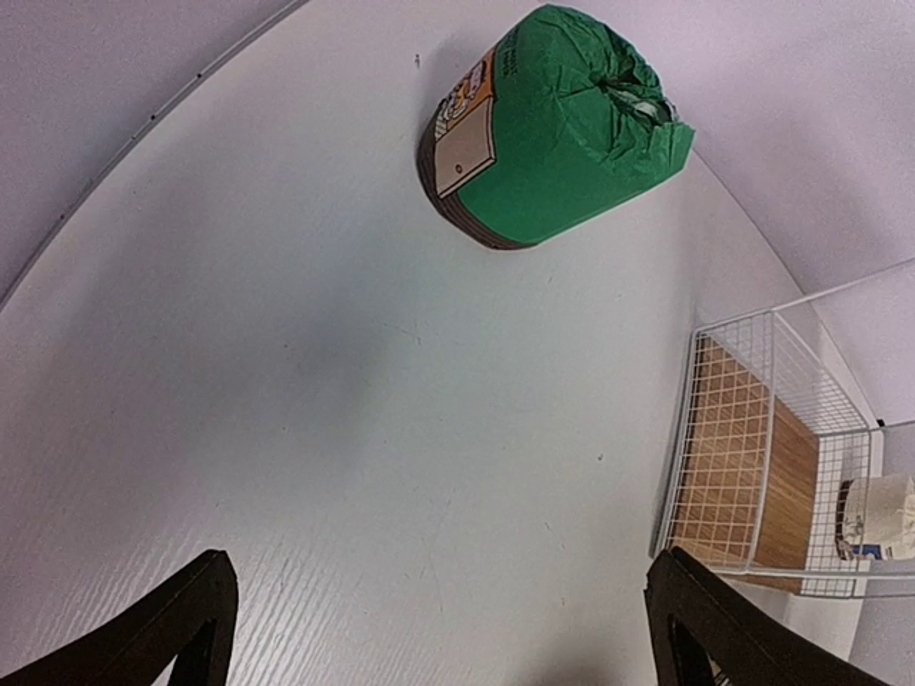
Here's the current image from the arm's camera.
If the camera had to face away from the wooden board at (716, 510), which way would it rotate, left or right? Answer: Left
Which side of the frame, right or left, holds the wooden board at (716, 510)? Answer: Right
